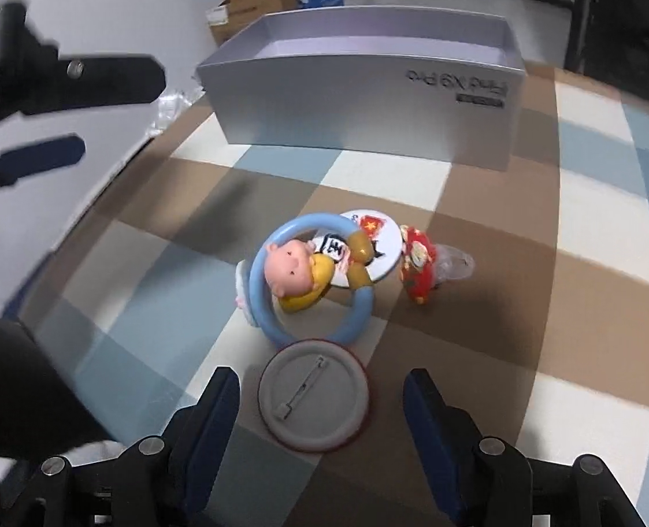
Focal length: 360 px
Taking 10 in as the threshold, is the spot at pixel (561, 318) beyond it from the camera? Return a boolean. false
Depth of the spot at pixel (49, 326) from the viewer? 0.172 m
